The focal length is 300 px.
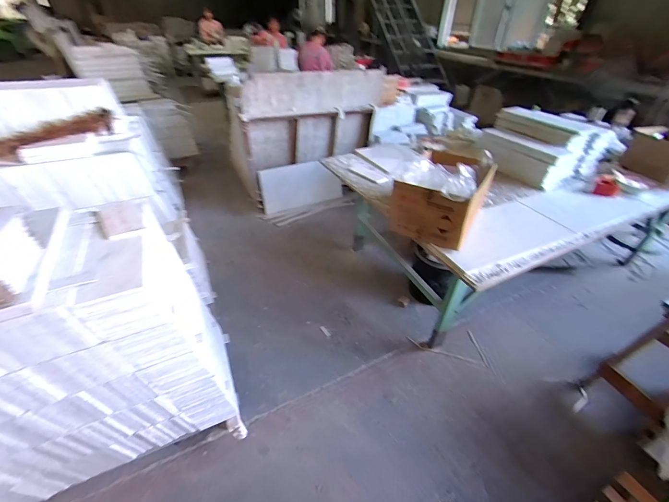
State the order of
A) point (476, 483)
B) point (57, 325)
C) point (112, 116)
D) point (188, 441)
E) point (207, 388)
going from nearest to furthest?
point (57, 325)
point (207, 388)
point (476, 483)
point (188, 441)
point (112, 116)

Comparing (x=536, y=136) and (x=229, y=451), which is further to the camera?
(x=536, y=136)

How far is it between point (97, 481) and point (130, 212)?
113.1cm

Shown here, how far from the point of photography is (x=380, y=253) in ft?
6.682

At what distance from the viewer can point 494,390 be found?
146.9cm

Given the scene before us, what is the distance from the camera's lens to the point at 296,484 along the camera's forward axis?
4.028 ft

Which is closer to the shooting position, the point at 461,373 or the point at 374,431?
the point at 374,431

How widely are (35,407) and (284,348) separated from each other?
103.3 cm

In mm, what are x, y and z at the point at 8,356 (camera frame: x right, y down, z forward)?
(-755, 246, 705)

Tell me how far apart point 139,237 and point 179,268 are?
0.262 m

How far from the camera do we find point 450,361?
1.590 meters

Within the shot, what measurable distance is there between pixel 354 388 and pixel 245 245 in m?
1.232

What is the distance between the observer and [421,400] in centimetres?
146.2

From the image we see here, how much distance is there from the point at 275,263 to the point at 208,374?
1153mm

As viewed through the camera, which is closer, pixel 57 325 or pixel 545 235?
pixel 57 325

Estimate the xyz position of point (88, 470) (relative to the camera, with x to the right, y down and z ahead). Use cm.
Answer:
(-84.4, 75.0, 104.1)

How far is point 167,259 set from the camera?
3.427 feet

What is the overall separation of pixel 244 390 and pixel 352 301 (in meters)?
0.769

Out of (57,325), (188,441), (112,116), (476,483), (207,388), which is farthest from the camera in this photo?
(112,116)

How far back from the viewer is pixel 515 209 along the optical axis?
127.7 cm

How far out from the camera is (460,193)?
98.8 cm

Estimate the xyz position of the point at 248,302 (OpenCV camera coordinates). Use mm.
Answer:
(-540, 320, 1905)

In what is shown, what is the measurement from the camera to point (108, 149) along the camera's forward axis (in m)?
1.850
